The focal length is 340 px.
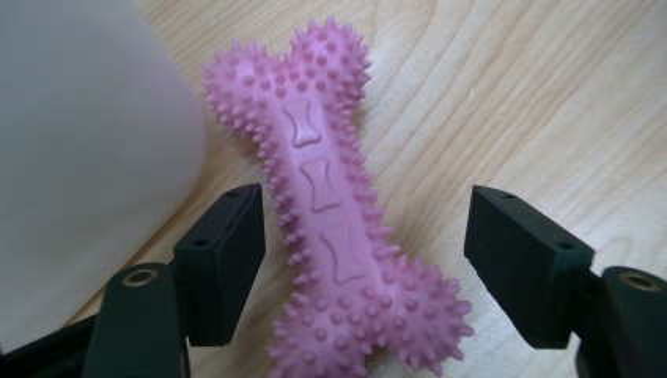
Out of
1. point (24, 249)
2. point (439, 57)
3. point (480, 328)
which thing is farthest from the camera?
point (439, 57)

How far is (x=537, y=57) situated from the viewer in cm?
14.1

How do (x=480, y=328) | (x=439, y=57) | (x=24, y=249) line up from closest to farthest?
(x=24, y=249) < (x=480, y=328) < (x=439, y=57)

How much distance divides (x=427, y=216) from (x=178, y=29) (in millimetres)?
131

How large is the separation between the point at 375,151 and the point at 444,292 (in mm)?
66

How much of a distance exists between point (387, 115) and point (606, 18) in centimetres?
10.6

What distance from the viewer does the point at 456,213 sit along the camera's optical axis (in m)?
0.125

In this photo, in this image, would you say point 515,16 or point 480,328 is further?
point 515,16

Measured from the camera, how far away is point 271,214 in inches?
4.40

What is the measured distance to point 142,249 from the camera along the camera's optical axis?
0.121 meters

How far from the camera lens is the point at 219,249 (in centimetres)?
6.8

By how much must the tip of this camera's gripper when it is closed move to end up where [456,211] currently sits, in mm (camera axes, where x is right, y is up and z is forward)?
(36, -1, 12)

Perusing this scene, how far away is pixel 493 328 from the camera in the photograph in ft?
0.377

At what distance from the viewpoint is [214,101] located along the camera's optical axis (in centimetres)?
9.8

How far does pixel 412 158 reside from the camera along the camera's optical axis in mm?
131

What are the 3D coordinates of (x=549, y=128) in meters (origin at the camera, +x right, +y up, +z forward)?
(0.085, 0.024, 0.133)

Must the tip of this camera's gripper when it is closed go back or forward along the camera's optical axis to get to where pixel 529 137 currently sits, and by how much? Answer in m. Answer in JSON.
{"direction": "forward", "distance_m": 0.019}

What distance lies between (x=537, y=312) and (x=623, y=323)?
1.9cm

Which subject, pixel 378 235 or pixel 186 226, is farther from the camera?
pixel 186 226

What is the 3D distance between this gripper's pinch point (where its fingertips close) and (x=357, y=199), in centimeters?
2.9

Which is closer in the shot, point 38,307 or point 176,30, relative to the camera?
point 38,307

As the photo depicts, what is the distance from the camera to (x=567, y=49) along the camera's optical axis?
14.2cm

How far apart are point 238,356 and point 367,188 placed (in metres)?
0.075

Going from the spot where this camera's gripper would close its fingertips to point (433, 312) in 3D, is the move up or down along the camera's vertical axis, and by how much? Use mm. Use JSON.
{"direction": "down", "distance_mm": 20}

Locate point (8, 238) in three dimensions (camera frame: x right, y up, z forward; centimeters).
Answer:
(-6.2, -0.9, 6.5)

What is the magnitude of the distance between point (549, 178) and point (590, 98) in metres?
0.040

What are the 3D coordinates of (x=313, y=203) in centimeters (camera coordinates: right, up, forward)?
(-0.5, -0.4, 8.4)
